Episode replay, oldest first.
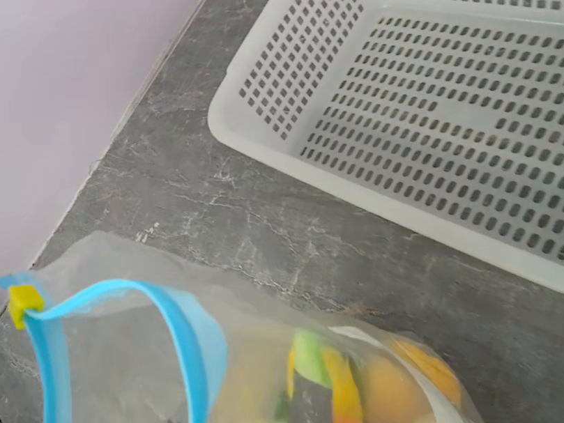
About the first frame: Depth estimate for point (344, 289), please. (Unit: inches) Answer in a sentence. The camera sees point (344, 289) at a depth of 17.2 inches.
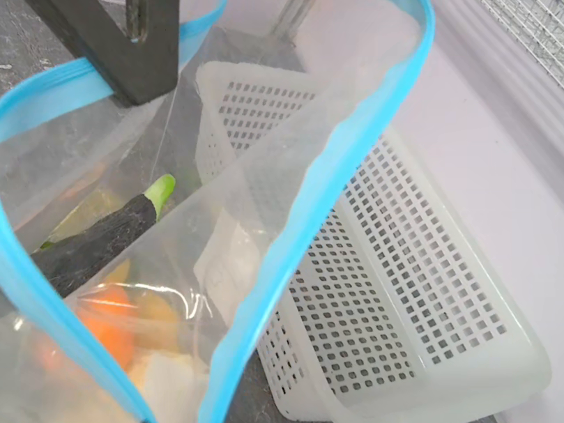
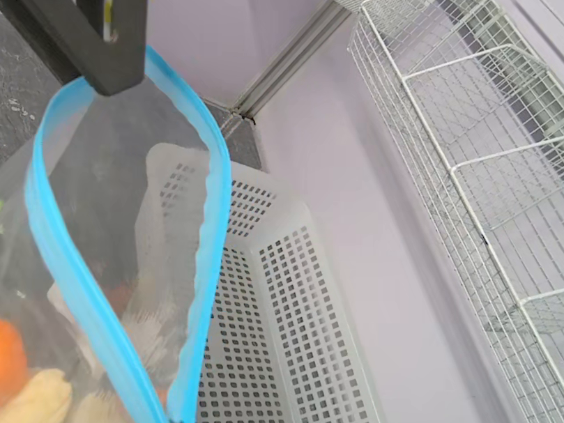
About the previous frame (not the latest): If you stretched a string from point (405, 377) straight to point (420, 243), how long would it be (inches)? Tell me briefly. Straight-line distance, point (405, 377) to point (420, 243): 5.2 inches.
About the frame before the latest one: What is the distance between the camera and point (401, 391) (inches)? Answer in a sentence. The z-distance from the camera to point (401, 391) is 19.6 inches.
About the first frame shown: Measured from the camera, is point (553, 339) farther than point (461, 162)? no
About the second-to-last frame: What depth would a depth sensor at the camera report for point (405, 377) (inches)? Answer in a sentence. Point (405, 377) appears at a camera distance of 20.3 inches.
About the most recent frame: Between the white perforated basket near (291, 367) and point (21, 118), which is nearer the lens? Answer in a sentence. In the comparison between point (21, 118) and the white perforated basket near (291, 367), the closer to the camera is point (21, 118).
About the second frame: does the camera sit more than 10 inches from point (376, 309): yes
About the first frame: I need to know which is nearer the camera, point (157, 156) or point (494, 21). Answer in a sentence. Comparing point (157, 156) and point (494, 21), the smaller distance from the camera belongs to point (494, 21).
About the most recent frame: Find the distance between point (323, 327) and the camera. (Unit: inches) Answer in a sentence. Looking through the camera, point (323, 327) is about 23.5 inches away.
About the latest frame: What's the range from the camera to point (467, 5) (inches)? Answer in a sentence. The range from the camera to point (467, 5) is 24.5 inches.
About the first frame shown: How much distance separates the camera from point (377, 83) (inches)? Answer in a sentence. Seen from the camera, point (377, 83) lies at a depth of 19.6 inches.
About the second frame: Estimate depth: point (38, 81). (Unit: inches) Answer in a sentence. The distance from the camera to point (38, 81) is 4.3 inches.
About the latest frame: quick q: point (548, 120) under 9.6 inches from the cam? no
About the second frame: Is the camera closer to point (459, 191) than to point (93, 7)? no
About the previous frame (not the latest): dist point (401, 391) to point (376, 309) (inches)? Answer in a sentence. The 3D distance between point (401, 391) and point (376, 309) comes to 3.2 inches.
